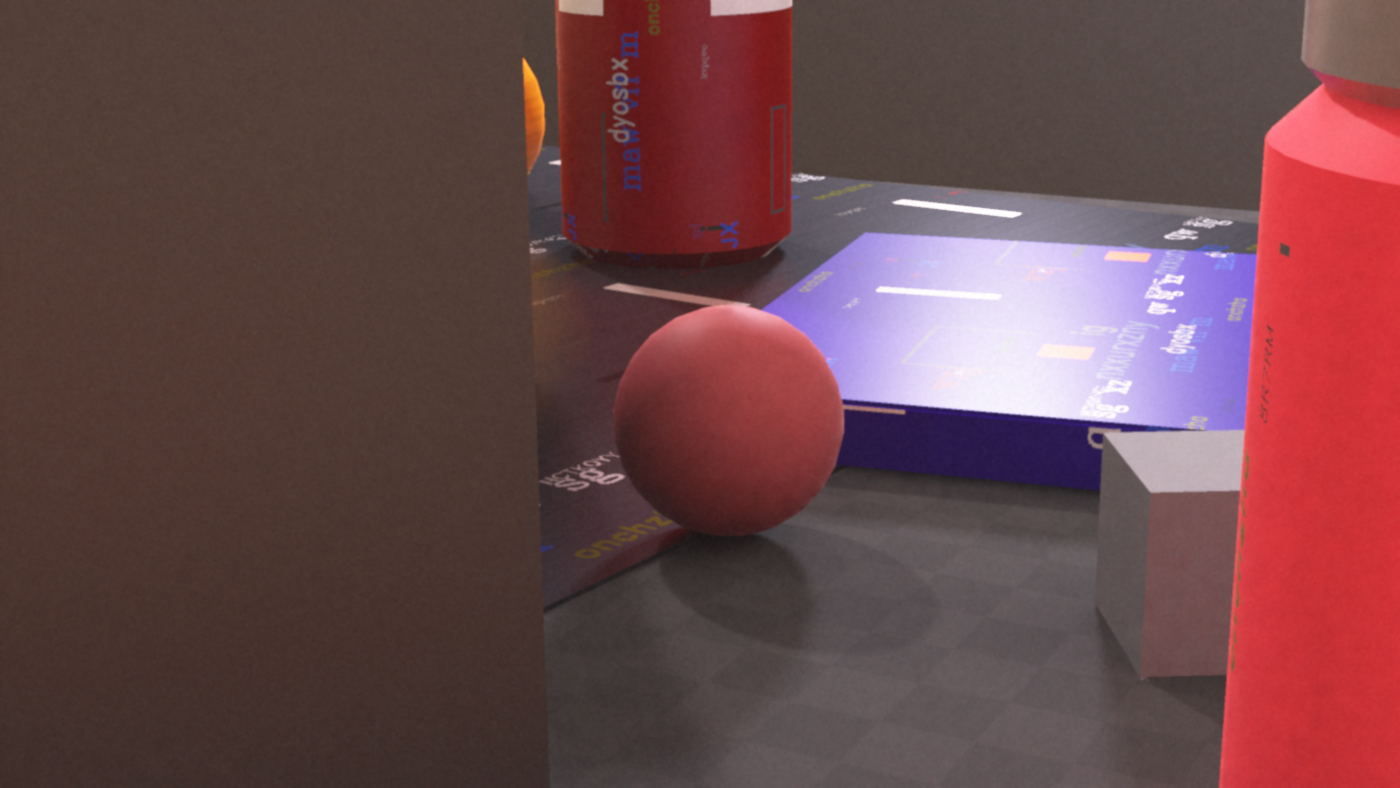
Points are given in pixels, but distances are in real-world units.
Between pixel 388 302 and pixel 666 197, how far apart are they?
0.40 meters

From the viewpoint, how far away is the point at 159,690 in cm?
18.4

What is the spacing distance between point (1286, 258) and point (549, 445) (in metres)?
0.26

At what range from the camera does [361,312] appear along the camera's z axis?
178 millimetres

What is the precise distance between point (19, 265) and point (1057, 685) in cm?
18.0

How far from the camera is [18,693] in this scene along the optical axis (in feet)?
0.59

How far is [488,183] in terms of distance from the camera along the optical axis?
0.18 meters

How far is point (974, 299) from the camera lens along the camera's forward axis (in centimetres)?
47.9

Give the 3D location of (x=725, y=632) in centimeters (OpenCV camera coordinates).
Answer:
(0.4, 4.0, 31.8)

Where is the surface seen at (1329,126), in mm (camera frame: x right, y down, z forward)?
(53, -23, 162)

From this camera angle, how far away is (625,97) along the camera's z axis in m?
0.56

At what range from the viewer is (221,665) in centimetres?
18.4

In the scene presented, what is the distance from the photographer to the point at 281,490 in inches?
7.12

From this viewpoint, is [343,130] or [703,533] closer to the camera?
[343,130]

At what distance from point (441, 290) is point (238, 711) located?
4.6cm

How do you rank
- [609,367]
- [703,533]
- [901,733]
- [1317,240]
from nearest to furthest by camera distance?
[1317,240], [901,733], [703,533], [609,367]
